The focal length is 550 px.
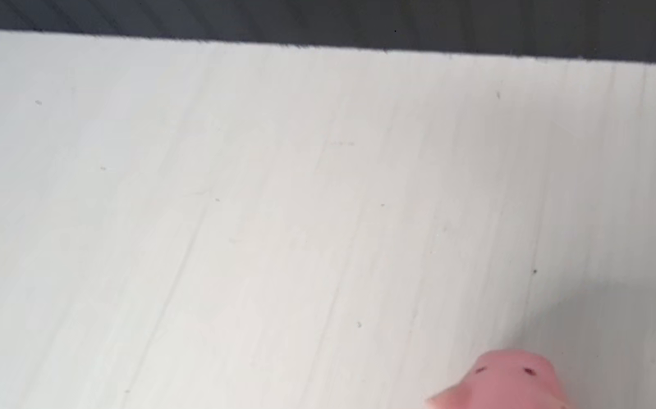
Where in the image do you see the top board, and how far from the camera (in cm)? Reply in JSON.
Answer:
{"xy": [138, 289], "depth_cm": 19.7}

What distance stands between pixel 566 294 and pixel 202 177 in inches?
5.13

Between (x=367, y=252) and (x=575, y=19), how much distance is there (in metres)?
0.388

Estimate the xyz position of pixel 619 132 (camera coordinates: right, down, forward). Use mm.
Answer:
(89, -21, 155)

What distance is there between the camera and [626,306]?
131 mm

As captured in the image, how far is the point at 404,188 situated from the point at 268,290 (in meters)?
0.051

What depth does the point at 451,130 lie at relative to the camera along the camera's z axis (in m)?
0.179

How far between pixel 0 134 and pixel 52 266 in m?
0.072

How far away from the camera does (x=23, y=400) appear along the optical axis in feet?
0.633

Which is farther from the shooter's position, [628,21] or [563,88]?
[628,21]

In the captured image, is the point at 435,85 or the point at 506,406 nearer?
the point at 506,406

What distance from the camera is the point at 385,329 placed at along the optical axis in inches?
6.14

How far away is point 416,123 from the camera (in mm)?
186

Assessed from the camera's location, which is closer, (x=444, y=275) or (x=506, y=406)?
(x=506, y=406)

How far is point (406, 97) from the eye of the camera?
0.632ft

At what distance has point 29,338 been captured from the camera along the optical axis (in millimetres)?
204

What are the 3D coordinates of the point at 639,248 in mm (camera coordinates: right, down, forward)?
(85, 11, 136)

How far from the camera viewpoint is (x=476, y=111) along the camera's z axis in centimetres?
17.9
